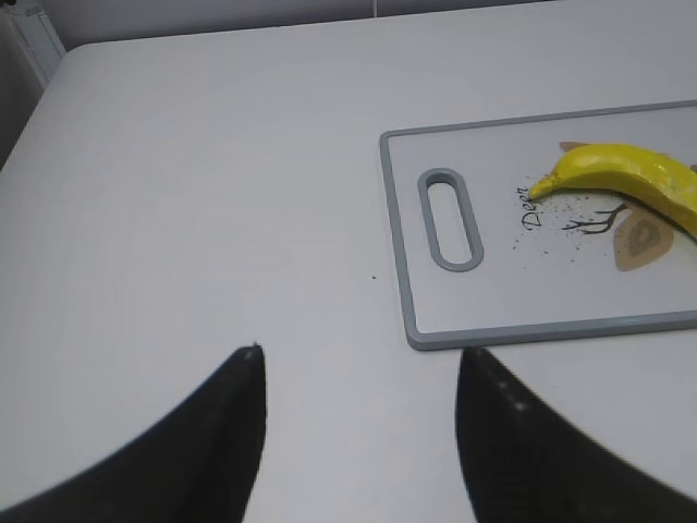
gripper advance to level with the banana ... 31 centimetres
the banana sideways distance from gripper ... right 22 centimetres
